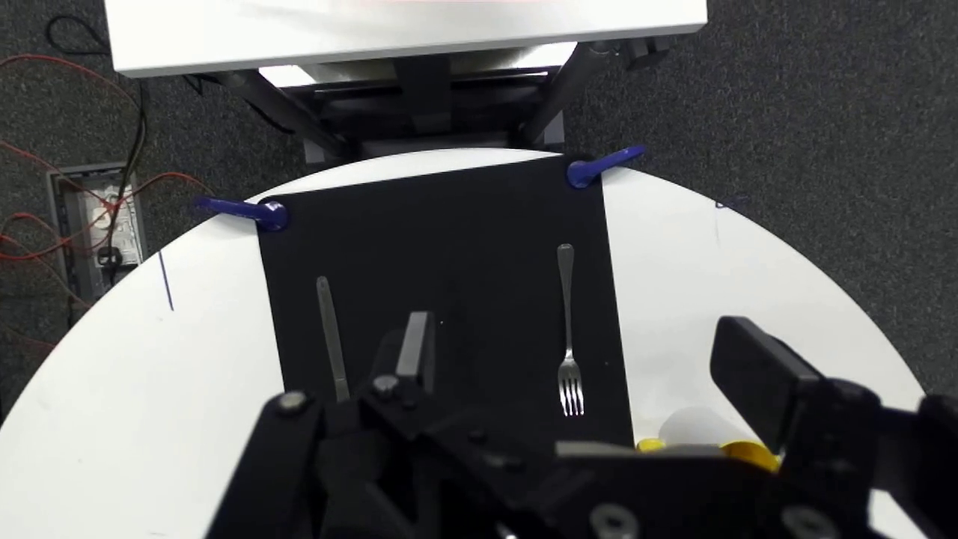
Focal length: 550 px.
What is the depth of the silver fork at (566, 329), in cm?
58.6
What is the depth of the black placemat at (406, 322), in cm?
57.3
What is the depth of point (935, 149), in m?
1.275
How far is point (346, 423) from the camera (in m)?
0.113
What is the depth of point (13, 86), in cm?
124.2
